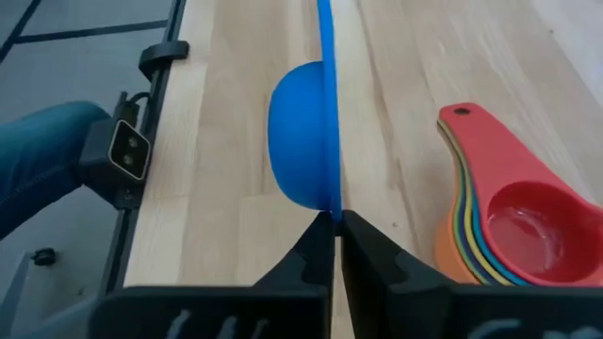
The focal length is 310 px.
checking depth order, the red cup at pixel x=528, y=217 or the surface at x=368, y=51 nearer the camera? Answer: the red cup at pixel x=528, y=217
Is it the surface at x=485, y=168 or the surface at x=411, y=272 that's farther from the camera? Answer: the surface at x=485, y=168
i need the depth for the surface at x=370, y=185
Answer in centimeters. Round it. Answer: 25 centimeters
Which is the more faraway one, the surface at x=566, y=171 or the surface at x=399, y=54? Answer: the surface at x=399, y=54
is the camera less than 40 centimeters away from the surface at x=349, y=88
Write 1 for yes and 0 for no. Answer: 1
